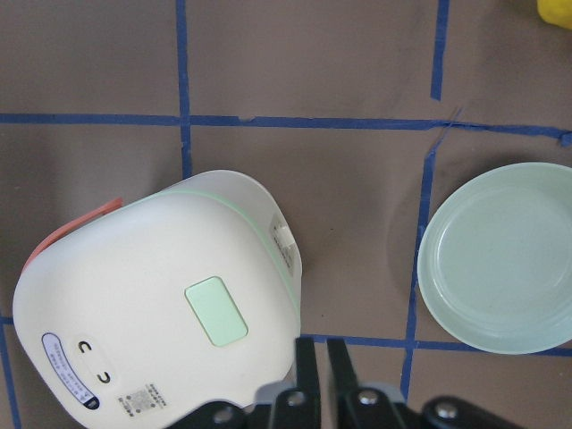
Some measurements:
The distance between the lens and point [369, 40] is 0.383 m.
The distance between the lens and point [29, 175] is 0.444 m.
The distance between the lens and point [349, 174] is 0.416 m.
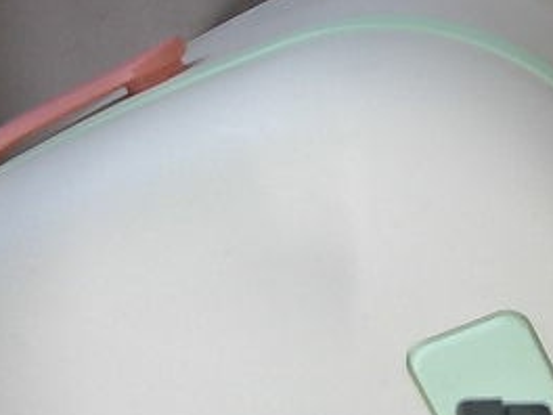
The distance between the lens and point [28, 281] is 0.208 m.
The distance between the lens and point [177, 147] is 0.196 m.
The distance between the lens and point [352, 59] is 0.189 m.
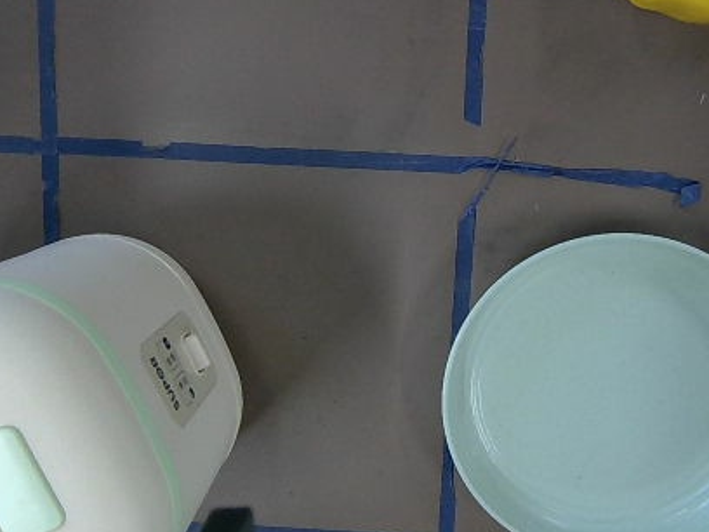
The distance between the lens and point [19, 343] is 0.325 m.
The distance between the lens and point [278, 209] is 0.476 m.
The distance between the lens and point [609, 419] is 0.471 m.
